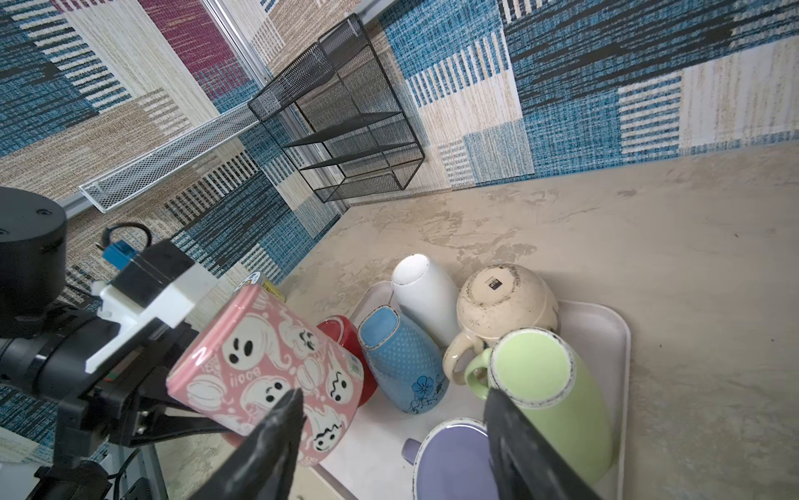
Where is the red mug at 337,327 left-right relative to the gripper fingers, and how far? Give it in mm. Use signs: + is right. -80
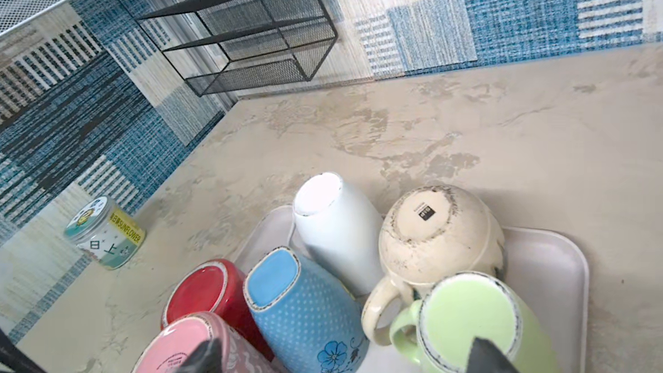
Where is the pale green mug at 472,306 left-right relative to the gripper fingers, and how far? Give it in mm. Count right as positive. 72
